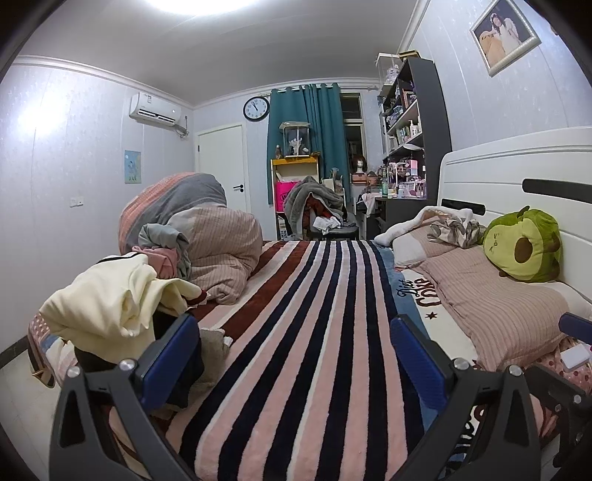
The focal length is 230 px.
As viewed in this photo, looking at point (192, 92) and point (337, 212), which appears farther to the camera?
point (192, 92)

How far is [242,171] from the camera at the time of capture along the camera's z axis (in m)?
3.207

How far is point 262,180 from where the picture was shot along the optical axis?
3.182 m

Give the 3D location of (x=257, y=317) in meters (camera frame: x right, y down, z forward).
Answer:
(-0.104, 0.192, 0.618)

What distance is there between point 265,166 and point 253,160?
0.207 m

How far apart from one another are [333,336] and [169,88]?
3.565 metres

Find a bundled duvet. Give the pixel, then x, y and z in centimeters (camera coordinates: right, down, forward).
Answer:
[207,237], at (-31.2, -4.3, 76.8)

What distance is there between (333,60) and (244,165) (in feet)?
6.578

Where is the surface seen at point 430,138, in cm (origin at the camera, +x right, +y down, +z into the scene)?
(100.6, -82.5, 131.6)

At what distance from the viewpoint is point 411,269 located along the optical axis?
874mm

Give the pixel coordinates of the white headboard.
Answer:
(518, 166)

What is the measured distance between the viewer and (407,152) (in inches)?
78.96

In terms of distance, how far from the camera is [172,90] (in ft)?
7.634

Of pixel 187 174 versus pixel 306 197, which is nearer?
pixel 187 174

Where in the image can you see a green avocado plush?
(525,244)

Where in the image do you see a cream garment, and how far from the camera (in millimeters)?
(111, 299), 205 millimeters

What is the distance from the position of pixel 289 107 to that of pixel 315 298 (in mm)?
2971

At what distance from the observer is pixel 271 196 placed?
317.6cm

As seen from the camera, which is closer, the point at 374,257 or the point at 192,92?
the point at 374,257

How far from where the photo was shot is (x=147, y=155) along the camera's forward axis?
89.66 inches

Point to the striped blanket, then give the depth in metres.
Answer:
(307, 332), 0.540 metres

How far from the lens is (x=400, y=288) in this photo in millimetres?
732
